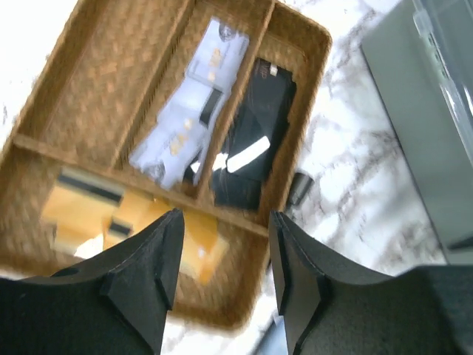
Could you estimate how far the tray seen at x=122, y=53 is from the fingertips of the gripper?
About 27.0 centimeters
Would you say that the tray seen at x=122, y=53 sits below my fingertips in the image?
No
